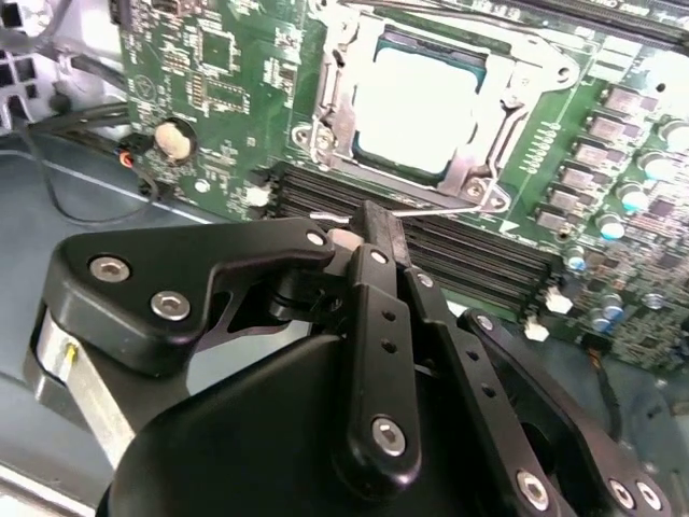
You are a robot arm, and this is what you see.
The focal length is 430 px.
1. If you measured from the camera, would the metal socket bracket seen at (484, 162) or point (379, 423) be closer?
I'd say point (379, 423).
2. Point (528, 200) from the metal socket bracket seen at (484, 162), distance? A rough figure will do.
They're about 3 centimetres apart.
3. Need to know if point (410, 368) is further from the camera than point (146, 164). Reply YES or NO.
NO
4. how much further back is point (59, 210) compared to point (528, 200)
A rough figure will do.
By about 4 centimetres.
5. Out of point (141, 88) and point (290, 367), which is closer in?
Point (290, 367) is in front.
6. Say how far point (410, 368) is from point (379, 423). A rough figure will do.
Roughly 2 centimetres.
7. distance point (59, 210) and point (141, 88)
A rough figure will do.
The distance is about 8 centimetres.
8. What's the spatial distance between point (146, 164) and point (290, 367)? A rough figure will do.
Looks like 20 centimetres.
